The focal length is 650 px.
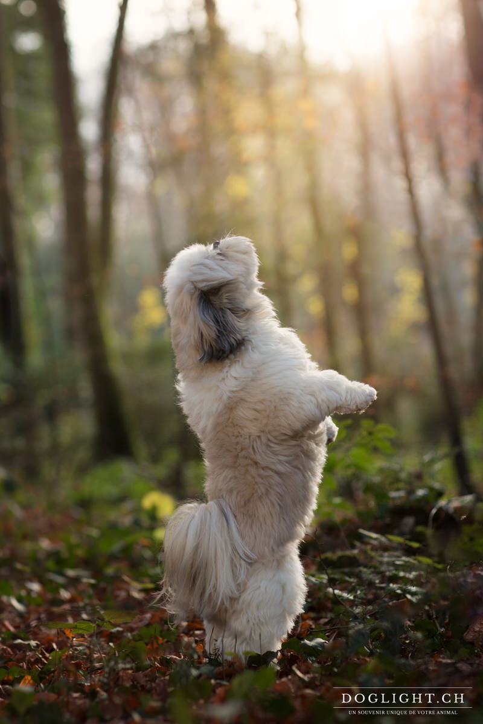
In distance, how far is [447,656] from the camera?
3.55 m

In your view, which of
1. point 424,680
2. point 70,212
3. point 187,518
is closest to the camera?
point 424,680

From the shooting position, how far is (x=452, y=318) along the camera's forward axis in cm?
2230

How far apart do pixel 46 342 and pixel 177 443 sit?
208 inches

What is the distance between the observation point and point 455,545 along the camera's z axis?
13.6ft

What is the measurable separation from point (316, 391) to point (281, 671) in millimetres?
1618

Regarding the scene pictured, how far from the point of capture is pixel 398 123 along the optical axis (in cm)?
930

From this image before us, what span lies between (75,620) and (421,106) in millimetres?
13910

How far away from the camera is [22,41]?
20547mm

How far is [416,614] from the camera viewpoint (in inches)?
165

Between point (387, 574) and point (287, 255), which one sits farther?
point (287, 255)

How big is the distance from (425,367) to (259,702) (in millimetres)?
21547

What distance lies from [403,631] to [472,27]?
855cm

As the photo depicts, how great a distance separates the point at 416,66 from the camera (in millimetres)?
19219

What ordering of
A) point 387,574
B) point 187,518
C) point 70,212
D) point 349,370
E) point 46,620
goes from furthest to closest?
1. point 349,370
2. point 70,212
3. point 46,620
4. point 387,574
5. point 187,518

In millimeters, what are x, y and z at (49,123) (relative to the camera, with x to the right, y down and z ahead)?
(-6414, -7969, 21875)

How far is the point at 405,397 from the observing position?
20234 millimetres

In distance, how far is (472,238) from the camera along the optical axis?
47.7ft

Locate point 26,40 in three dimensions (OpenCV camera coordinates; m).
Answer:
(-6.77, -10.11, 20.56)

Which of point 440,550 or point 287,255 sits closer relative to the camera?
point 440,550

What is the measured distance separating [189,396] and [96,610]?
63.6 inches

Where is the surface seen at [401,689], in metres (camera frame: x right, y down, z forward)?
(0.76, 1.56, 3.11)
